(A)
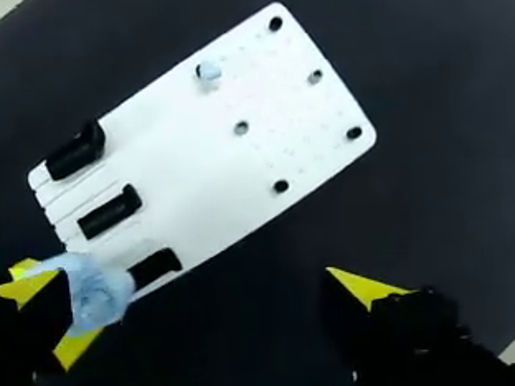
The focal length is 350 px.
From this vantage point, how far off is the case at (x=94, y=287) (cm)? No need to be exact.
15 cm
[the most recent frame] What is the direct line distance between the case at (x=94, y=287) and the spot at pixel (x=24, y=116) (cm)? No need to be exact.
24 cm
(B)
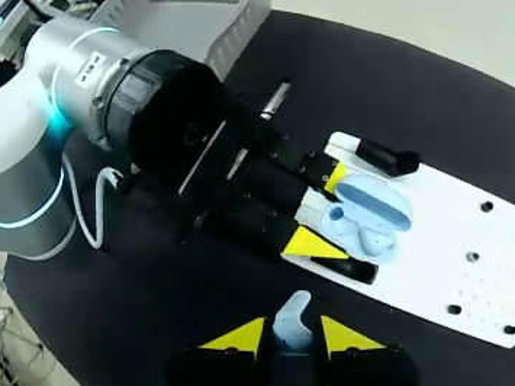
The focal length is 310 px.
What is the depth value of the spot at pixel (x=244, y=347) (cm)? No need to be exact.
8 cm
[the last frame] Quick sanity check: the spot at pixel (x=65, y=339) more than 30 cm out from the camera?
yes
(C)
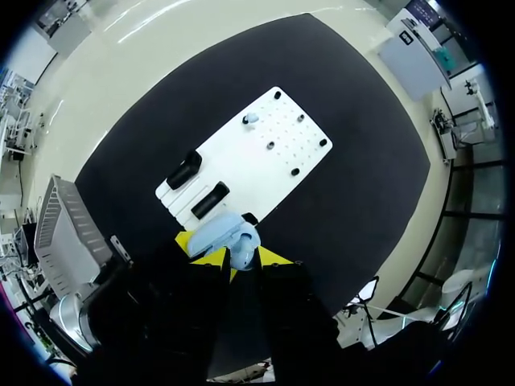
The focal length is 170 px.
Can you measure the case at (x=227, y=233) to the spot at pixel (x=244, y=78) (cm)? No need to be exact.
30 cm
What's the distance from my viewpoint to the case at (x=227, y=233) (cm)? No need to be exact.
11 cm
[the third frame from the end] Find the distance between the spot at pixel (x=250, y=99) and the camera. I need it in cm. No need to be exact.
30 cm
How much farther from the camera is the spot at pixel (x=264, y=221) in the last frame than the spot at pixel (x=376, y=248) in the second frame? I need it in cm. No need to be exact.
11 cm
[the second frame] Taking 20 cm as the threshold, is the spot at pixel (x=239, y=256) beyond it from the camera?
yes
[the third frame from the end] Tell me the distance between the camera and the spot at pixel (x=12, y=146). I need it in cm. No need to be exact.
29 cm
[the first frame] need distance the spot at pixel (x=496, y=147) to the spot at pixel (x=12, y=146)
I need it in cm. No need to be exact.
51 cm
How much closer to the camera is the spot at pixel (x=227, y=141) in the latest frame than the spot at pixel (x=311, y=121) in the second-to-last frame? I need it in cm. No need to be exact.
9 cm
